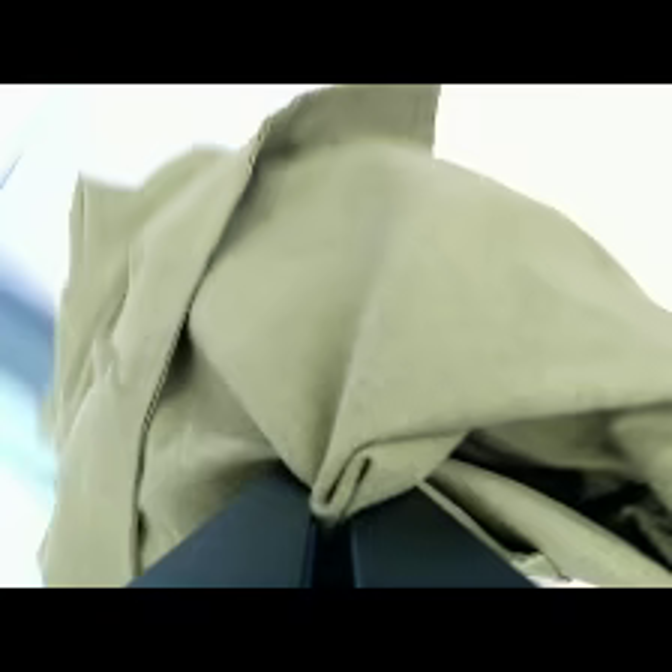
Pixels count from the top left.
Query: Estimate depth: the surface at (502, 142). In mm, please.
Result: 460 millimetres
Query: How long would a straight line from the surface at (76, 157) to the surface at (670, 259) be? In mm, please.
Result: 395 millimetres
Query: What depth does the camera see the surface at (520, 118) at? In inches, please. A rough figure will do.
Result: 18 inches
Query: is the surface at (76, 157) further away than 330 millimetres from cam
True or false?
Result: true
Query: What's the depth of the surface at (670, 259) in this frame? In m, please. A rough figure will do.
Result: 0.43 metres
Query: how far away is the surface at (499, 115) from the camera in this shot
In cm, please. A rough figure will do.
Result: 46 centimetres
